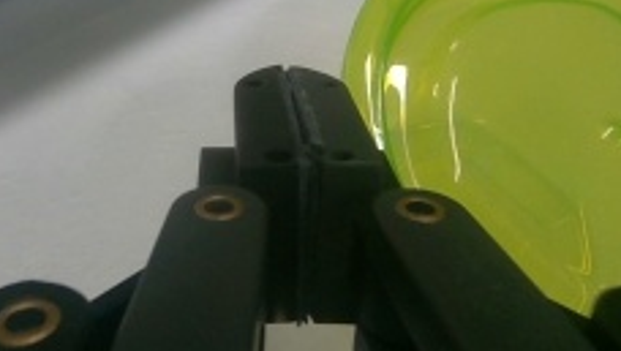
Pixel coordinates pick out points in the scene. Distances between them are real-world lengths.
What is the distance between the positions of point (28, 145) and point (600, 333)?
134 millimetres

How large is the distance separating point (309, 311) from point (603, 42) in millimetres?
159

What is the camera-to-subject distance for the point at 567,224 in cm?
17.6

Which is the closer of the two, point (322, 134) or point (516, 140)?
point (322, 134)

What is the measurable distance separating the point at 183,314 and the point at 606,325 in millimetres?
44

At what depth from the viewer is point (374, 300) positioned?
0.275 feet

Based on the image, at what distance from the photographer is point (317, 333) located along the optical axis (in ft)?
0.481

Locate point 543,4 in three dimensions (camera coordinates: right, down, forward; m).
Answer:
(0.076, -0.057, 0.200)

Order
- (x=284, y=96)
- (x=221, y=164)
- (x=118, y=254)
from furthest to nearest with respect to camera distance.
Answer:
(x=118, y=254) > (x=284, y=96) > (x=221, y=164)

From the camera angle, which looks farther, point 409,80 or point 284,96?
point 409,80

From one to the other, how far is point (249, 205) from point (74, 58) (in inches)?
4.17

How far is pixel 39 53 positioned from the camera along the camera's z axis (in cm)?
15.9

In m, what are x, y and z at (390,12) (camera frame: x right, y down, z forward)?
(0.024, -0.050, 0.182)

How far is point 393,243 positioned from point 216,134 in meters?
0.096

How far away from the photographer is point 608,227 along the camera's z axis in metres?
0.178

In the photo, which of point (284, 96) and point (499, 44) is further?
point (499, 44)

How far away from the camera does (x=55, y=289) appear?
0.064 meters

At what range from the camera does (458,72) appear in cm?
18.5

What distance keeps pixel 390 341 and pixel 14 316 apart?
0.153 feet

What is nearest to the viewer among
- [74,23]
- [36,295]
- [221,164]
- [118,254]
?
[36,295]

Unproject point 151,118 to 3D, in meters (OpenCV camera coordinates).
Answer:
(-0.044, -0.016, 0.159)

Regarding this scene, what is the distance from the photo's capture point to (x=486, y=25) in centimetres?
19.3

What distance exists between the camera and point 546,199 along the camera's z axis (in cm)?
17.7
